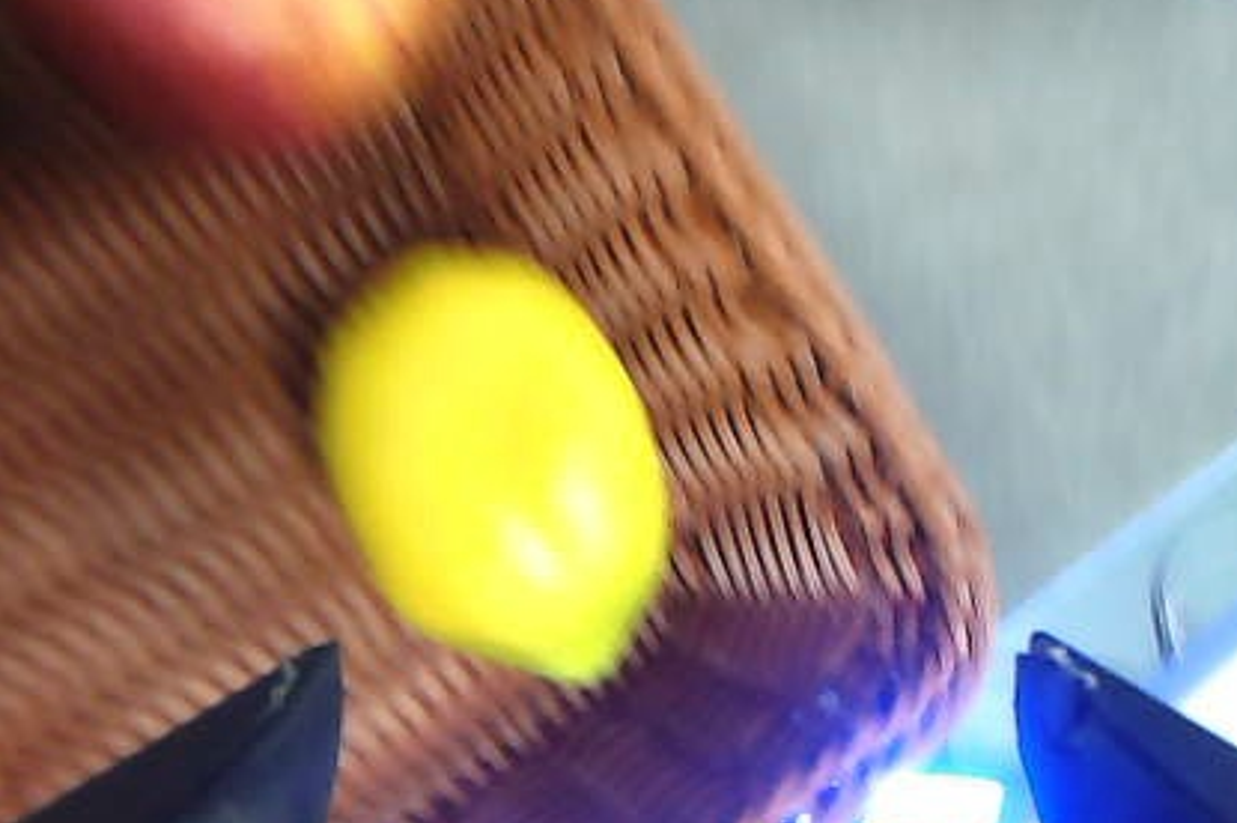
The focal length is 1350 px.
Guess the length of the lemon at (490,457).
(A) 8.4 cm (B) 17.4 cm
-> A
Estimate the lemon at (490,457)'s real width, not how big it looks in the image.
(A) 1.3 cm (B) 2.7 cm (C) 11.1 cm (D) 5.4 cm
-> D
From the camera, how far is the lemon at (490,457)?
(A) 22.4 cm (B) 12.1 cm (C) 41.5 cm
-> A
